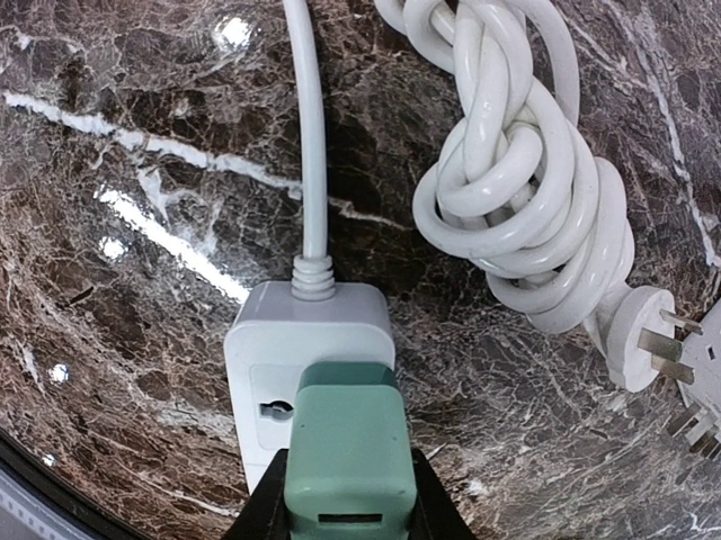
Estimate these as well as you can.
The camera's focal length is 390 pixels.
[request] is the camera less than 6.6 inches away from the white power strip at column 306, row 336
Return a boolean.
[reply] True
[request] From this vantage point, how far off is pixel column 59, row 195? Give it in inches. Use a full sentence.
[reply] Seen from the camera, pixel column 59, row 195 lies at a depth of 4.7 inches.
[request] Using depth, how far is the white power strip at column 306, row 336 from pixel column 522, row 302? Give it in inches. Use a full sentence.
[reply] The white power strip at column 306, row 336 and pixel column 522, row 302 sit about 2.4 inches from each other.
[request] From this vantage point, how far off is the green plug at column 344, row 457? Give it in inches. Use a full sentence.
[reply] The green plug at column 344, row 457 sits 2.8 inches from the camera.
[request] In terms of distance to the camera, which is greater: pixel column 381, row 523 or pixel column 322, row 158? Use a full sentence.
[reply] Of the two, pixel column 381, row 523 and pixel column 322, row 158, the farther is pixel column 322, row 158.
[request] Give me the range from the camera to pixel column 522, row 302. Give it in inches. Use a full sentence.
[reply] Looking through the camera, pixel column 522, row 302 is about 4.0 inches away.
[request] Along the viewing direction, how far away is pixel column 242, row 79? Give it in inches. Use a full sentence.
[reply] By my estimate, pixel column 242, row 79 is 4.3 inches from the camera.
[request] How far back from the lens is pixel column 660, row 320? Give it in inches. Use a full sentence.
[reply] From where the picture was taken, pixel column 660, row 320 is about 3.7 inches away.
